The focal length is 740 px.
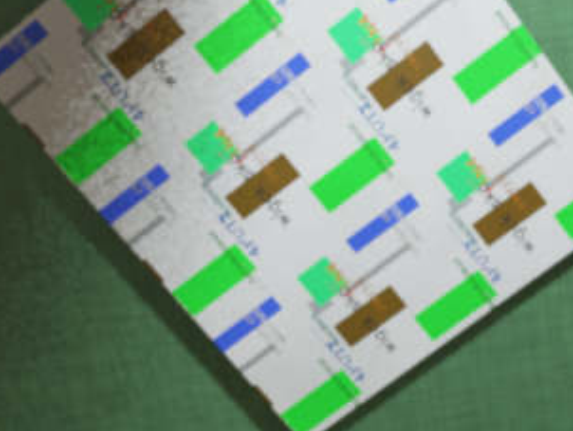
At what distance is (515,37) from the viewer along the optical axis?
0.939ft

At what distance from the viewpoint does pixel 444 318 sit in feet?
1.049

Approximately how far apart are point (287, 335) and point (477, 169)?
0.107 metres

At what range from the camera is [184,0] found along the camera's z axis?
28.6 cm

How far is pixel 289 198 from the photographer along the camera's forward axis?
30.7 cm

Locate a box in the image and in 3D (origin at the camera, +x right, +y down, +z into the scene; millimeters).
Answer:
(312, 112), at (10, -41, 297)

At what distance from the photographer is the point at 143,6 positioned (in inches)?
11.28

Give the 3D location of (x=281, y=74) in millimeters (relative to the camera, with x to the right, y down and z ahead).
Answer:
(-2, -56, 293)

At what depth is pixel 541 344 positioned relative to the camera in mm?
348

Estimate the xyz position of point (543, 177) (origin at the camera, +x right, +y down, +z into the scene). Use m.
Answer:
(0.106, -0.016, 0.302)

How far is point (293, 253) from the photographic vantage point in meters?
0.313

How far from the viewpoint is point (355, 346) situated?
324mm
